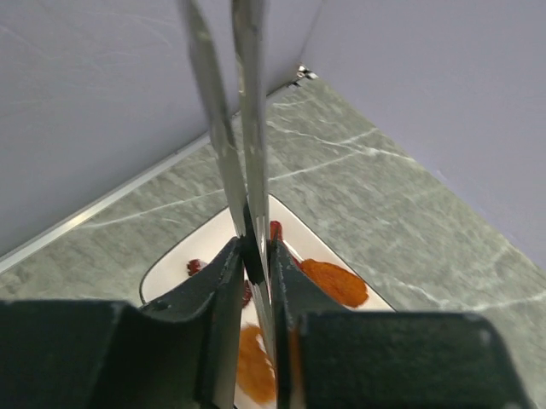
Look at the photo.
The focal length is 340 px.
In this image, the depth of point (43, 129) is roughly two hundred thirty-seven millimetres.
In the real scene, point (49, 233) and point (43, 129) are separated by ninety-nine millimetres, point to point.
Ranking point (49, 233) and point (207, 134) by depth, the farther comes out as point (207, 134).
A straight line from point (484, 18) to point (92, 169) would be four hundred eight millimetres long.
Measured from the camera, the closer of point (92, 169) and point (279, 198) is point (92, 169).
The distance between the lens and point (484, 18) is three hundred thirty millimetres.
